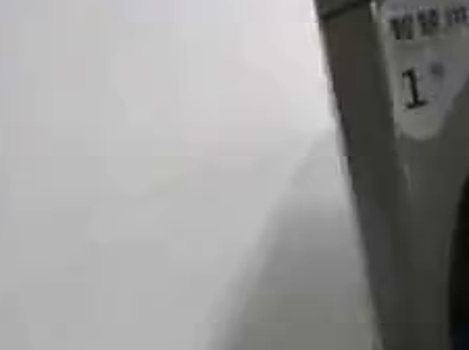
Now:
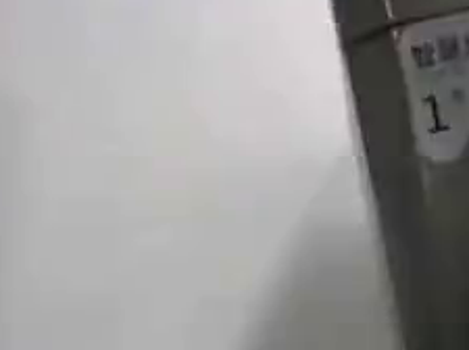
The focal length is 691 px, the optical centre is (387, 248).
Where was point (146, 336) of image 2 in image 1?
[121, 318]
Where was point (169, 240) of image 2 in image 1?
[146, 220]
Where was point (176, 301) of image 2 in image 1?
[151, 282]
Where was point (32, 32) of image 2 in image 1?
[6, 4]
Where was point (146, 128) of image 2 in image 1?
[123, 105]
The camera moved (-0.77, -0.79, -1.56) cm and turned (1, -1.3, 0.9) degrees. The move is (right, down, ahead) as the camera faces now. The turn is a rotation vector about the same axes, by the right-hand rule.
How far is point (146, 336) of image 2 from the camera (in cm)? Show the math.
Same point in image 1: (121, 318)
Lens distortion: small
With the camera's turn undone = (121, 318) rotated by (-1, 1.3, -0.9) degrees = (140, 334)
Shift in x = 140 − 146 = -6 px, too small to triangulate
Depth ≈ 135.3 cm
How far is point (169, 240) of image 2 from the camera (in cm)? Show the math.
Same point in image 1: (146, 220)
Lens distortion: small
With the camera's turn undone = (146, 220) rotated by (-1, 1.3, -0.9) degrees = (163, 236)
Shift in x = 163 − 169 = -6 px, too small to triangulate
Depth ≈ 136.6 cm
